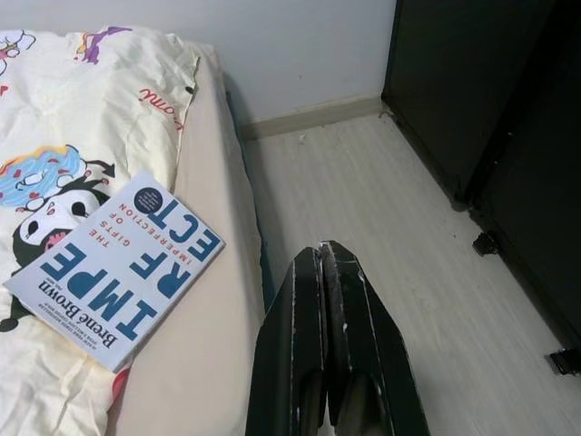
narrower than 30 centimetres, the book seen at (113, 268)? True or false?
true
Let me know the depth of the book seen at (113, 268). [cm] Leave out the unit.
44.7
